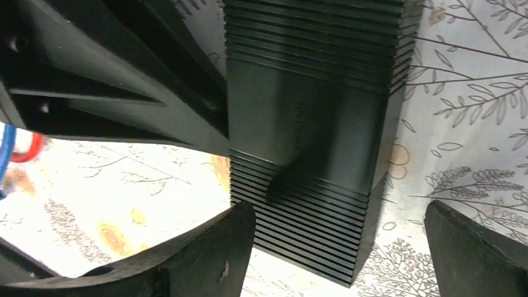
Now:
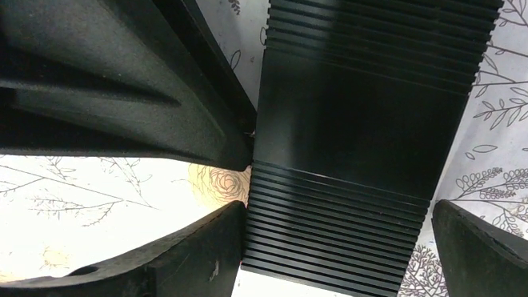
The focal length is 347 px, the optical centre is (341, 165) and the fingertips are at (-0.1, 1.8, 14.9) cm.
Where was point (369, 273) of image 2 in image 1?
[328, 255]
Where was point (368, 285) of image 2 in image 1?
[330, 268]
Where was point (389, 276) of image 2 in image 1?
[344, 262]
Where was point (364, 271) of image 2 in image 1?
[323, 253]
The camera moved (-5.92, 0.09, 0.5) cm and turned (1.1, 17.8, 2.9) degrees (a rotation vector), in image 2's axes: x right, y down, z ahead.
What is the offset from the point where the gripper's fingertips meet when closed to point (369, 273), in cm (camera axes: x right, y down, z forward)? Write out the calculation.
In image 1: (328, 255)
Lens distortion: small
Corrected for the turn = (328, 255) rotated by (-1.1, -17.8, -2.9) degrees = (220, 271)
Disparity in x = 220 - 369 = -149 px
Pixels from centre = 220 - 341 = -121 px
Depth = (focal length * move right - pixels from centre * move ahead) / disparity = (347 * (-5.92) - (-121) * 0.5) / (-149) = (-2054.24 - (-60.5)) / (-149) = -1993.74 / (-149) = 13.4 cm
Right of the camera = (x - centre x) * depth / focal length = (369 - 341) * 13.4 / 347 = 1.1 cm
Down from the camera = (y - centre y) * depth / focal length = (273 - 165) * 13.4 / 347 = 4.2 cm
Offset = (right, down, depth) - fingertips = (1.1, 4.2, 13.4) - (-0.1, 1.8, 14.9) = (1.2, 2.4, -1.5) cm
Would closing now pinch that exact spot? maybe
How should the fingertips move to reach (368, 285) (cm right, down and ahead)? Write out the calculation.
In image 1: (330, 268)
Lens distortion: small
Corrected for the turn = (330, 268) rotated by (-1.1, -17.8, -2.9) degrees = (223, 285)
Disparity in x = 223 - 368 = -145 px
Pixels from centre = 223 - 341 = -118 px
Depth = (focal length * move right - pixels from centre * move ahead) / disparity = (347 * (-5.92) - (-118) * 0.5) / (-145) = (-2054.24 - (-59)) / (-145) = -1995.24 / (-145) = 13.8 cm
Right of the camera = (x - centre x) * depth / focal length = (368 - 341) * 13.8 / 347 = 1.1 cm
Down from the camera = (y - centre y) * depth / focal length = (285 - 165) * 13.8 / 347 = 4.8 cm
Offset = (right, down, depth) - fingertips = (1.1, 4.8, 13.8) - (-0.1, 1.8, 14.9) = (1.2, 3.0, -1.1) cm
Would closing now pinch that exact spot? maybe
